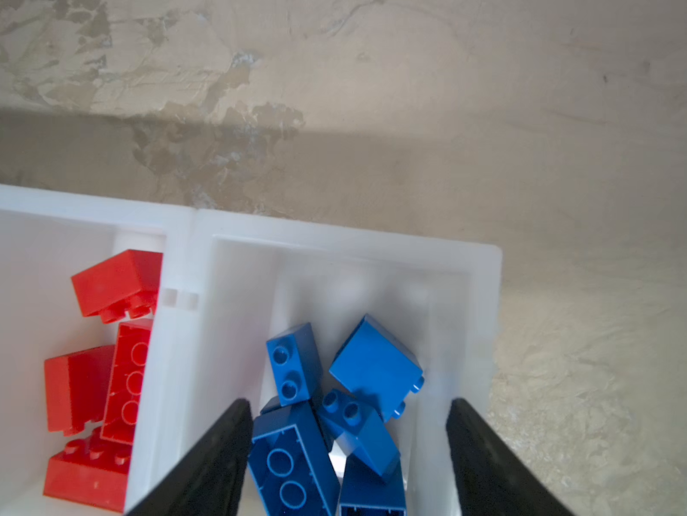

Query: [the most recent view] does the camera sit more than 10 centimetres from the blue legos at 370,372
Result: Yes
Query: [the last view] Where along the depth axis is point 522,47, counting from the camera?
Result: About 18.6 centimetres
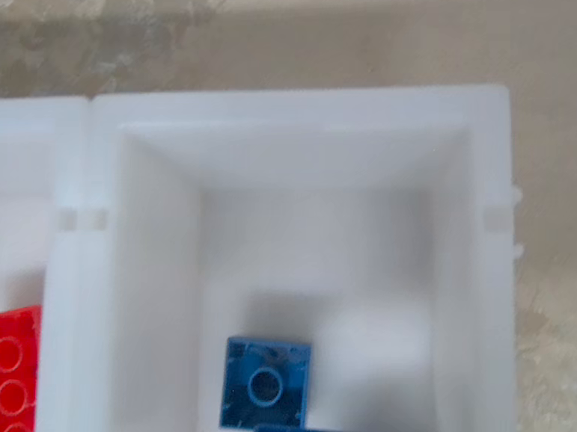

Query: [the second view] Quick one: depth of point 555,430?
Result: About 19.1 centimetres
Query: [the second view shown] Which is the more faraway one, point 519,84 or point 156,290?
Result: Point 519,84
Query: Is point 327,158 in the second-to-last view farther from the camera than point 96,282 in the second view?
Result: Yes
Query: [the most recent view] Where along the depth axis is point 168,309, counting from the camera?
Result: About 18.2 centimetres
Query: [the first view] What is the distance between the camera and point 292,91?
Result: About 20.2 centimetres
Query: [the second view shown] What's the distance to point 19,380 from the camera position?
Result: About 20.3 centimetres
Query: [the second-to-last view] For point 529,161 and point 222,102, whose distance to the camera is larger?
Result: Point 222,102
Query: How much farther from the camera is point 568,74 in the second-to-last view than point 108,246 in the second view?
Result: 3.3 centimetres
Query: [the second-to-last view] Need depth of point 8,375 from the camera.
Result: About 15.7 centimetres
